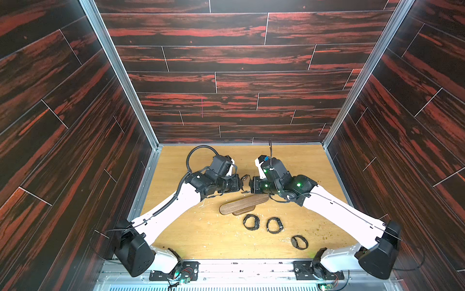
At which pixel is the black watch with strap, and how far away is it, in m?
(281, 227), 0.838 m
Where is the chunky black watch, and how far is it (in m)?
(257, 224), 0.840 m
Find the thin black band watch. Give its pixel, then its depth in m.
(294, 242), 0.808 m
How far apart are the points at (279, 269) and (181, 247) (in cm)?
45.3
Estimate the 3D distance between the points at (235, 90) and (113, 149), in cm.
66.5
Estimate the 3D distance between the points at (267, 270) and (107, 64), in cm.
115.7
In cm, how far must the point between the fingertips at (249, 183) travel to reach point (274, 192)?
17.5
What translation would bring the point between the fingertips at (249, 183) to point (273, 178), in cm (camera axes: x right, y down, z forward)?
5.6, -4.0, -19.5
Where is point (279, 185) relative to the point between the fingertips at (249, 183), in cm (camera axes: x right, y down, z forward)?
7.0, -1.8, -20.8
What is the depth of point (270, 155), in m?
0.670
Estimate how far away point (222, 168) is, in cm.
59.3
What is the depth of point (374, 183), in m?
0.829
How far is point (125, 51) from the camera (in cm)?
79.7
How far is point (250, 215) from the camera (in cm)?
89.6
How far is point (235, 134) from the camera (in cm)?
118.1
